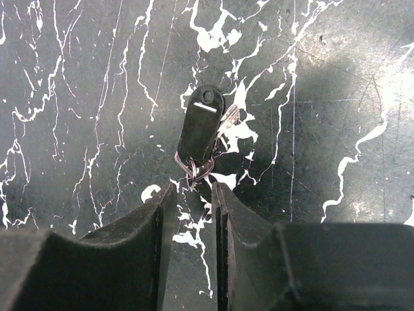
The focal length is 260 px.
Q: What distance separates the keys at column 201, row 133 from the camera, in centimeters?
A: 14.8 cm
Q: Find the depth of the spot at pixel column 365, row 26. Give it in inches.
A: 4.3 in
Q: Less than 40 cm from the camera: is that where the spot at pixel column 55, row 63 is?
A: yes
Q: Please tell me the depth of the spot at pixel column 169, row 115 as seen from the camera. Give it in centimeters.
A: 15.8 cm
